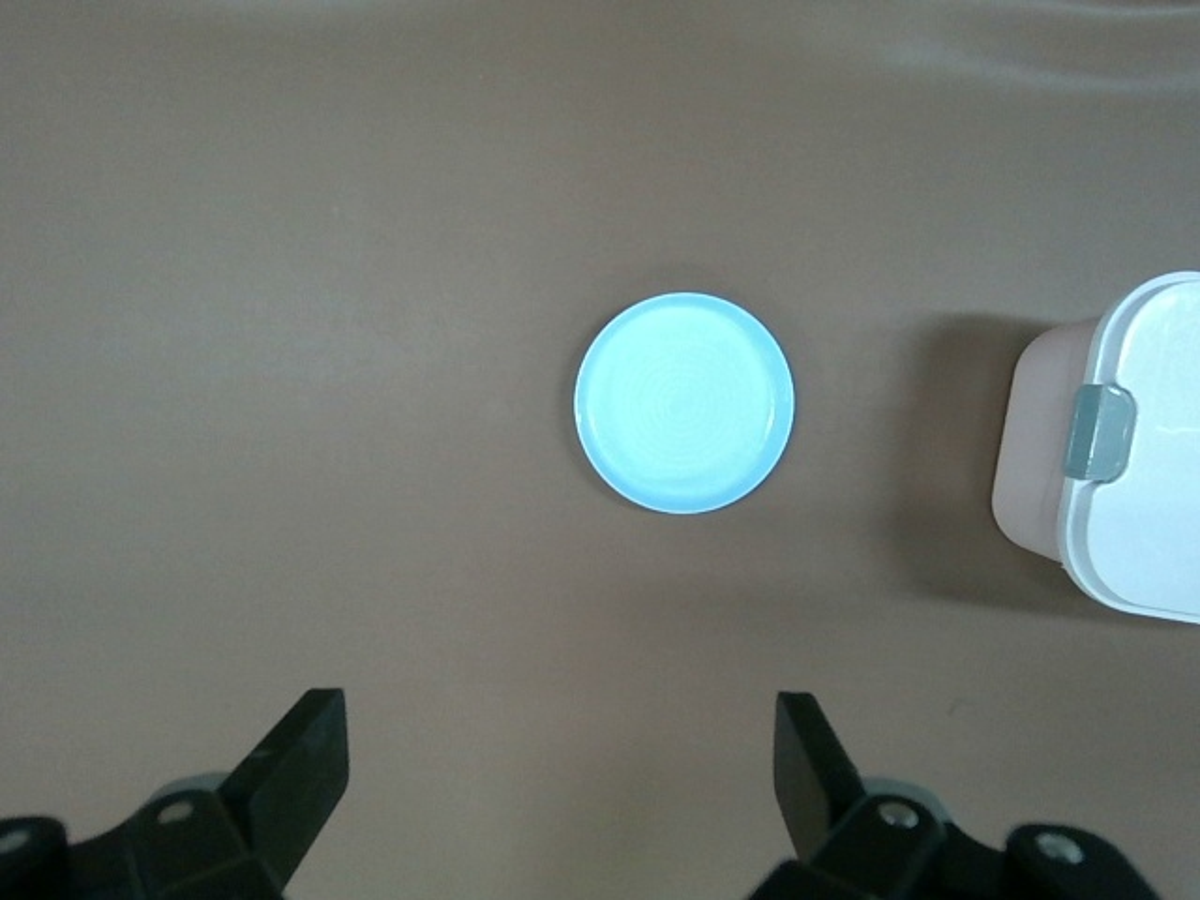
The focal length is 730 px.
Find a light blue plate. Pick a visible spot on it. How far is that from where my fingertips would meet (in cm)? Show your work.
Where the fingertips would meet: at (560, 732), depth ≈ 16.4 cm
Light blue plate: at (685, 398), depth ≈ 62.7 cm
Forward = object depth - fingertip depth = 62.7 - 16.4 = 46.3 cm
Right of the fingertips ≈ 7.9 cm
Down from the fingertips ≈ -11.4 cm
Straight-line distance = √(forward² + right² + down²) = √(46.3² + 7.9² + (-11.4)²) = 48.3 cm
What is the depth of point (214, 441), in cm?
61.7
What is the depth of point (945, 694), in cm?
65.9
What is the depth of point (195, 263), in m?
0.608
